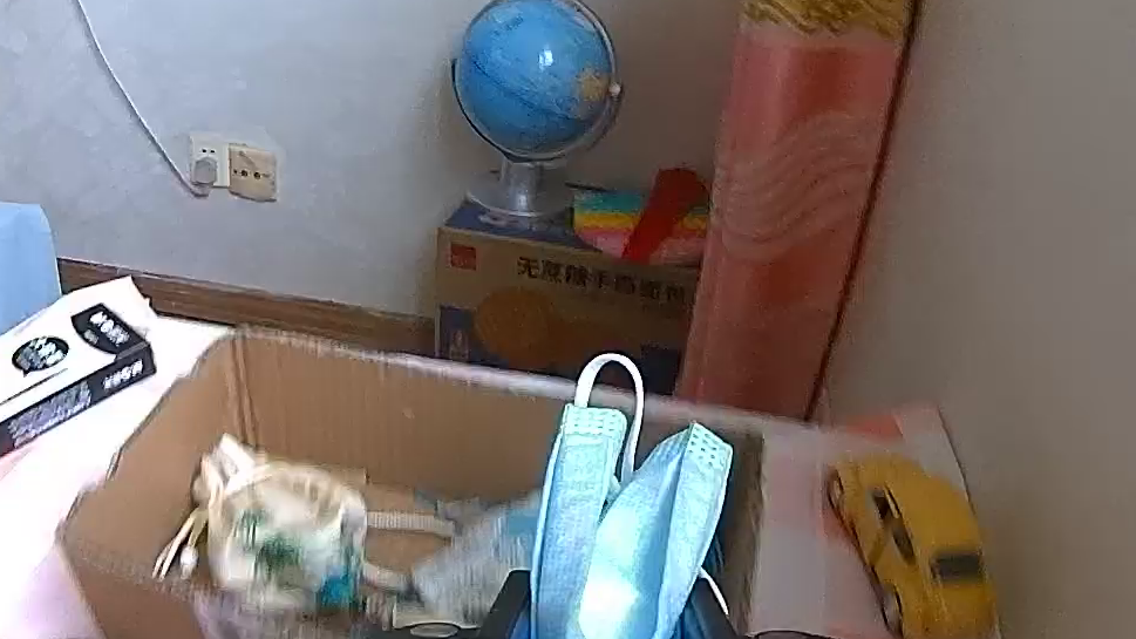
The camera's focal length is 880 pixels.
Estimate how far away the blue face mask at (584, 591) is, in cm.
12.7
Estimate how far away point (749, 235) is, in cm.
80.1
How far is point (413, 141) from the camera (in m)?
1.232
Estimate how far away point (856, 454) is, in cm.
45.0
